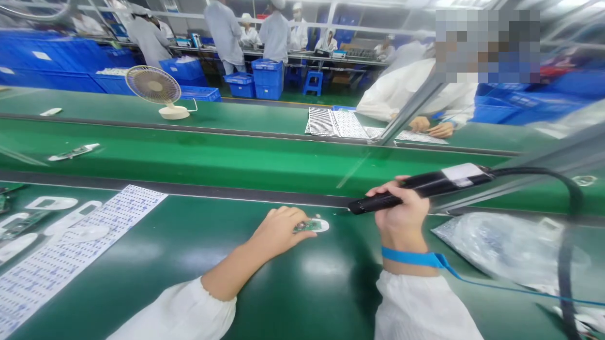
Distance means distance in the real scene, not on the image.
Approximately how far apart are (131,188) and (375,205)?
0.58 m

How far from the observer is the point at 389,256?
0.25m

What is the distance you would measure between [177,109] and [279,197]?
0.72 meters

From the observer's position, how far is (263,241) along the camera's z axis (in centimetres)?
24.9

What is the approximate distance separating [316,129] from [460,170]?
0.51 metres

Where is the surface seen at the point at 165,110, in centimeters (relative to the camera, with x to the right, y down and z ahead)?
(-61.2, -35.3, 60.6)

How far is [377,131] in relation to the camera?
2.346ft

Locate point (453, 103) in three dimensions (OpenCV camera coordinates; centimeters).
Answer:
(77.6, -46.0, 85.1)

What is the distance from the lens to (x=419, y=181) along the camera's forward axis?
0.25 metres

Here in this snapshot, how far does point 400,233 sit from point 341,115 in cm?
76.8

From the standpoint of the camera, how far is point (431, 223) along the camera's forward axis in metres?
0.40

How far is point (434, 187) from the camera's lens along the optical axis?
0.792 feet

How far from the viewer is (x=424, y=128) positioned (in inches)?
28.14

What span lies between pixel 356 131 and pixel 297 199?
51.3cm

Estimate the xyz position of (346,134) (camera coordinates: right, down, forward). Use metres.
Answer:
(0.186, -0.204, 0.664)

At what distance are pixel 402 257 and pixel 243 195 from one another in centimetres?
34.7

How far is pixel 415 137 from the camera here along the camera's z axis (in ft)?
2.39

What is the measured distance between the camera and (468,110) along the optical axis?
2.652 ft
